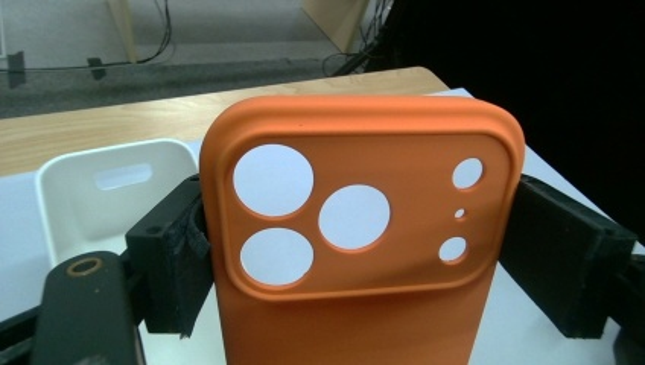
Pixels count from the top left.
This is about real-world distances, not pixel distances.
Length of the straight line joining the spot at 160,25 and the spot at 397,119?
Around 1.954 meters
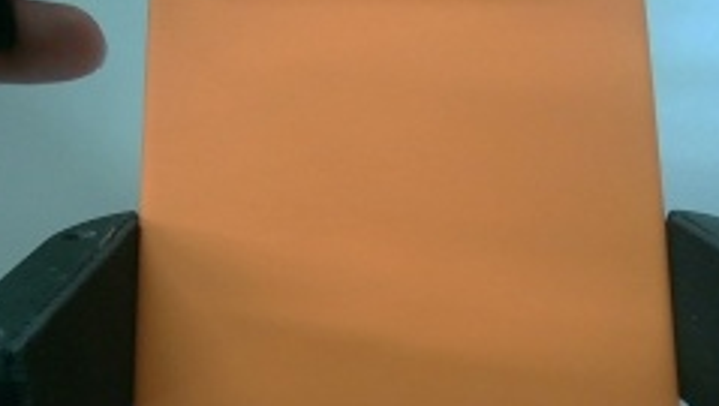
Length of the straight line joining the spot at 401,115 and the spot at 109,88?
Around 0.193 meters
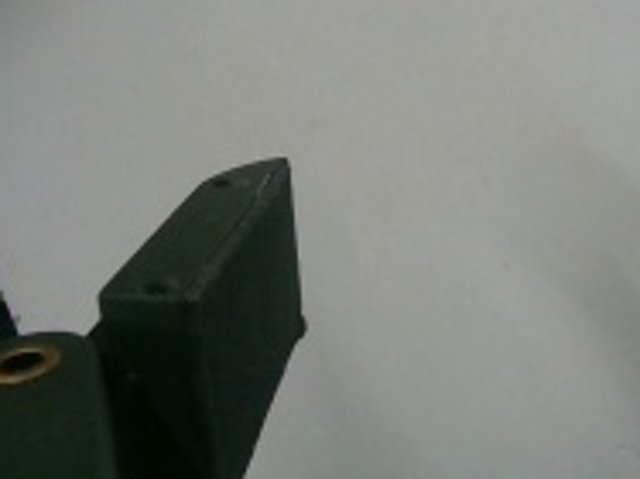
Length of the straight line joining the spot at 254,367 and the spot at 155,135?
Around 0.168 meters
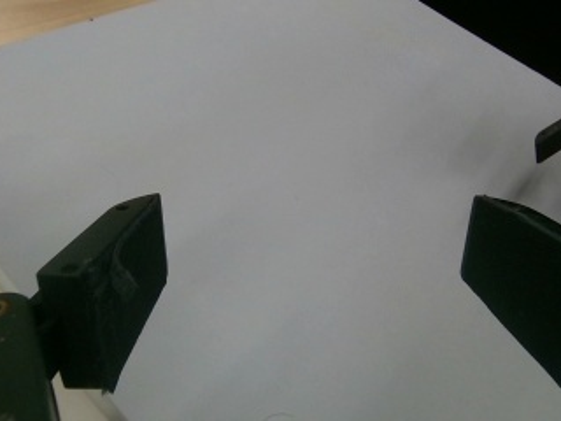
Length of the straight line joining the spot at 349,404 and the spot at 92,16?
Around 0.407 meters
